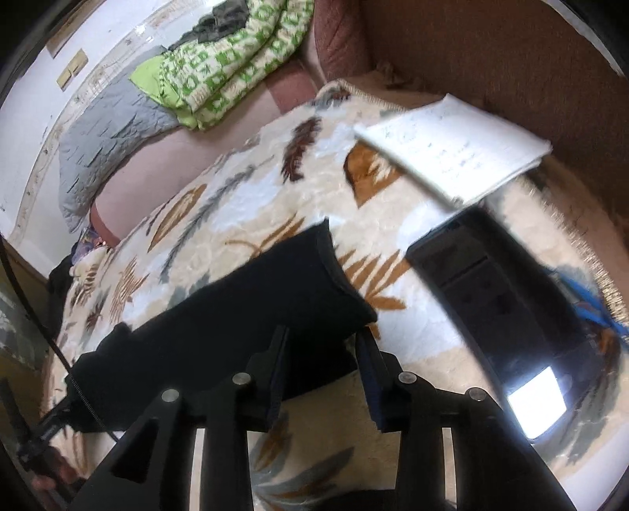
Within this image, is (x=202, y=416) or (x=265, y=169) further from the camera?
(x=265, y=169)

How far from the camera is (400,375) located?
0.080 m

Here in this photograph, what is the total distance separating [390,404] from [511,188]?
207 mm

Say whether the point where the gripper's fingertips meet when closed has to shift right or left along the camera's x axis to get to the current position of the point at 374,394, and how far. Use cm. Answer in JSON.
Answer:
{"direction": "right", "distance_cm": 1.9}

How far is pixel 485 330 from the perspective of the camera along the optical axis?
11.6 cm

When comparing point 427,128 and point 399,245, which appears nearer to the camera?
point 399,245

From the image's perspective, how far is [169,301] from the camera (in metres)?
0.264

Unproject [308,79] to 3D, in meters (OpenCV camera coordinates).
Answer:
(-0.031, -0.466, 0.456)

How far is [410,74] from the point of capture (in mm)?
325

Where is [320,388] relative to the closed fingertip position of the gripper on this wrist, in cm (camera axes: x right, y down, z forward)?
(-0.1, 4.1, 1.7)

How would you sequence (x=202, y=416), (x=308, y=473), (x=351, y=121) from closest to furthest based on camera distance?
(x=202, y=416), (x=308, y=473), (x=351, y=121)

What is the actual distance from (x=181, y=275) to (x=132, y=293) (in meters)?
0.146

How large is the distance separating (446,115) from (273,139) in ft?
0.984

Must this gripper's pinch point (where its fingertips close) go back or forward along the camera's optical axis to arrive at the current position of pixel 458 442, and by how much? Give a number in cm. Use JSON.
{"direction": "back", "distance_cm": 7.4}

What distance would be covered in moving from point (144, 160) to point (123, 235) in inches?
10.03

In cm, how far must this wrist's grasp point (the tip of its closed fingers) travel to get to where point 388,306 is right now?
5.4

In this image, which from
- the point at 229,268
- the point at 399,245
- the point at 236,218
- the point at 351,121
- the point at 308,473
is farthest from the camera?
the point at 351,121

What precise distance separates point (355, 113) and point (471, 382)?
0.400 metres

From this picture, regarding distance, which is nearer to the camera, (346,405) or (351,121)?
(346,405)

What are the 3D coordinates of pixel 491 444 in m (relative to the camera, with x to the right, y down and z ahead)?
(0.050, 0.051, 0.043)

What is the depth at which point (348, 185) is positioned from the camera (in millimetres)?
239

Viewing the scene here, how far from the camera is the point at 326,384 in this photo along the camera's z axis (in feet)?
0.480

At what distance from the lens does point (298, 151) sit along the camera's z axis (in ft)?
1.044

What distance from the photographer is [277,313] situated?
0.159m

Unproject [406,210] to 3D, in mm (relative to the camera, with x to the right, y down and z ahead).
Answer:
(73, -52, 195)

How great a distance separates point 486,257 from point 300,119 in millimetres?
423

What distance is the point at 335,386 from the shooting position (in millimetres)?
144
